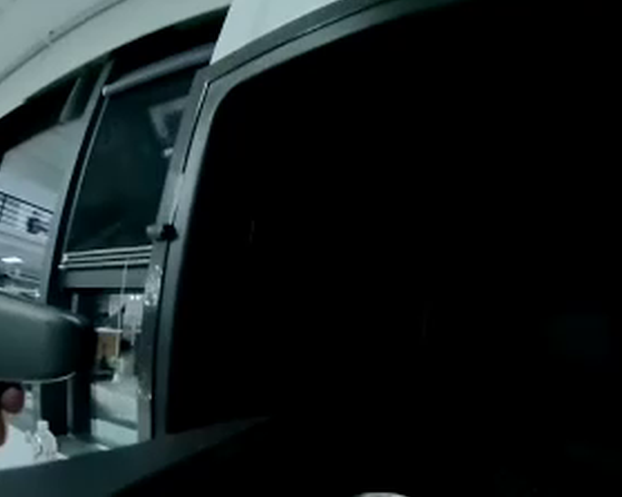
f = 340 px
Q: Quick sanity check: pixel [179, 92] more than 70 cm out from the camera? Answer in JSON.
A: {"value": true}
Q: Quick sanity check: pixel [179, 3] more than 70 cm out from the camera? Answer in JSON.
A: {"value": true}
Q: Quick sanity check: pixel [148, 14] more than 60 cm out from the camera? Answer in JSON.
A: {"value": true}
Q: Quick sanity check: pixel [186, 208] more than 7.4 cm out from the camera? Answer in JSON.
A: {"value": true}
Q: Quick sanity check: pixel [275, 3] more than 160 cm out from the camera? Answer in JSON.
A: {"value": false}
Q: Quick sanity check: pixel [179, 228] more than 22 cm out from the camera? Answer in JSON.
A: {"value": false}
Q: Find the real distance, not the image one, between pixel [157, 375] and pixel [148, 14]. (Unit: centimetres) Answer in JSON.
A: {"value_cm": 185.8}
